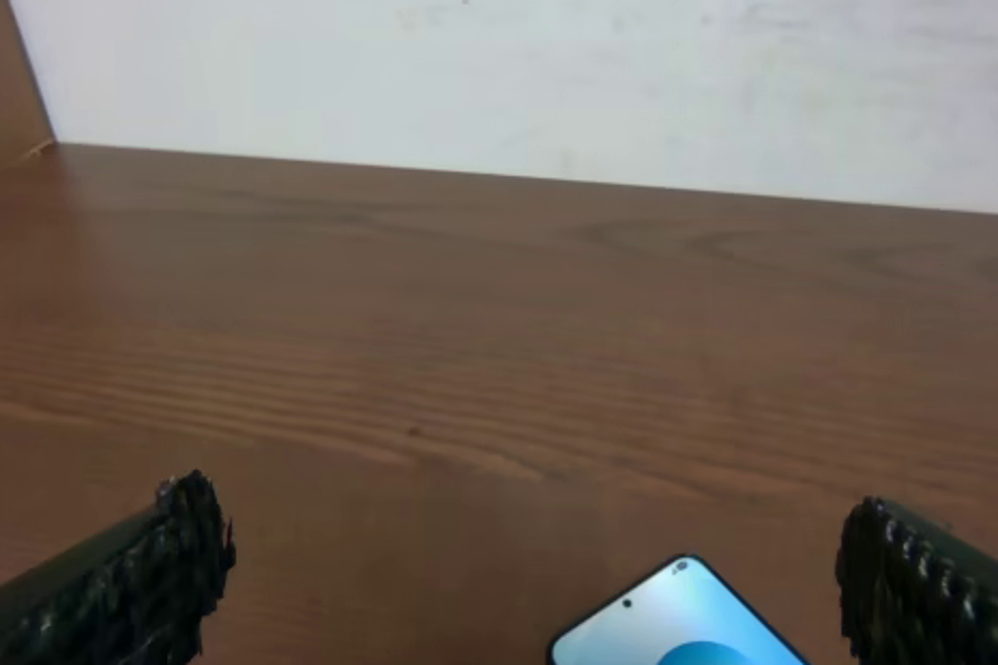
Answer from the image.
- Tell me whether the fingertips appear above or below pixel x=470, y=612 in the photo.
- above
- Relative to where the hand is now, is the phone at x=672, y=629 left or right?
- right
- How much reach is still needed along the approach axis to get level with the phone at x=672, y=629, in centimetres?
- 10.0 centimetres
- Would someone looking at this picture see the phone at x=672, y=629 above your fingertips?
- no
